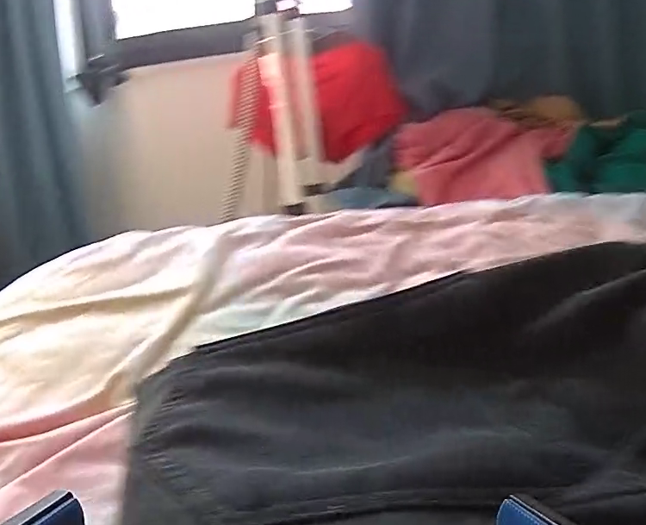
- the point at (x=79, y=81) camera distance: 186 centimetres.
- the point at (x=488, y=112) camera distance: 156 centimetres.
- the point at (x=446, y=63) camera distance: 168 centimetres.
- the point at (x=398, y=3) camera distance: 168 centimetres.
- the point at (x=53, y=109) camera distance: 185 centimetres.
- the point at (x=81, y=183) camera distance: 192 centimetres.
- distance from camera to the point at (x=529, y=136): 145 centimetres.
